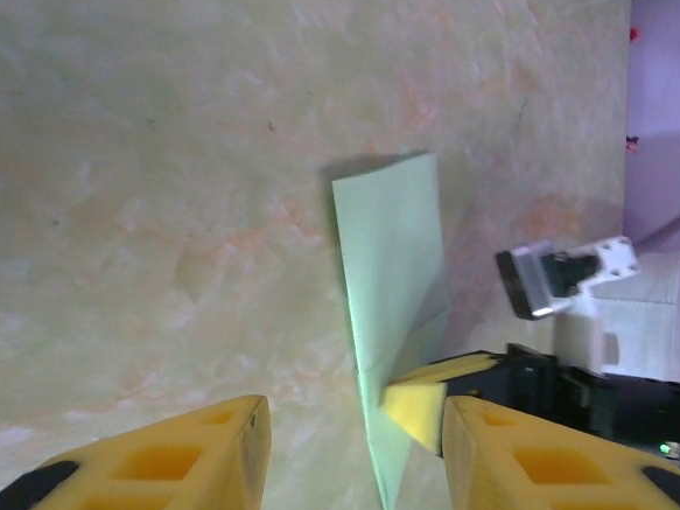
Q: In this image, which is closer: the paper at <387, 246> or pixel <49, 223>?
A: Pixel <49, 223> is closest.
